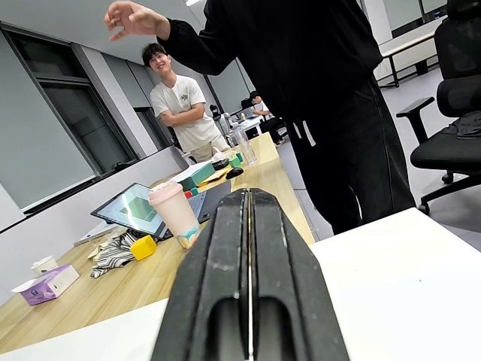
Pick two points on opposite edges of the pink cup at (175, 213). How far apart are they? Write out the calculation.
Real span: about 7.6 cm
Edges: (164, 222), (189, 204)
Span in pixels = sqrt((189 - 164)^2 + (222 - 204)^2) = 31 px
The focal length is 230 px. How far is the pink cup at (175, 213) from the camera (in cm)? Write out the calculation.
Depth = focal length * real span / span in pixels = 230 * 7.6 / 31 = 56.4 cm
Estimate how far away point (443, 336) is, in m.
0.208
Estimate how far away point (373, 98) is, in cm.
64.4
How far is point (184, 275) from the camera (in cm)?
6.0
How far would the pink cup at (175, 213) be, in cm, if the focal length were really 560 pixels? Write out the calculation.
Depth = focal length * real span / span in pixels = 560 * 7.6 / 31 = 137.3 cm
